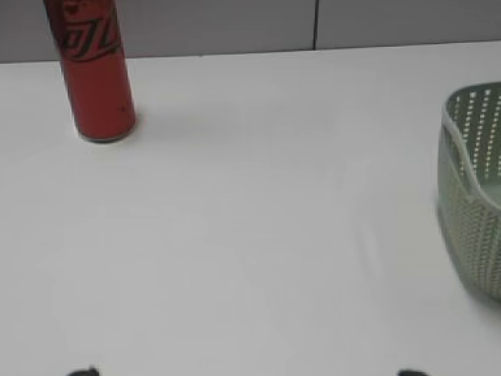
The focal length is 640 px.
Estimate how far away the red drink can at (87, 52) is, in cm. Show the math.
Actual size ≈ 5.2 cm
Edge pixels: (60, 59), (121, 44)
Size in pixels = √((121 - 60)² + (59 - 44)²) = 63 px
Depth = focal length · actual size / size in pixels = 640 · 5.2 / 63 = 52.8 cm
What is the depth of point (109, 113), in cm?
56.2
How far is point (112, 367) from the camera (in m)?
0.411
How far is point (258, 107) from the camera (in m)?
0.624
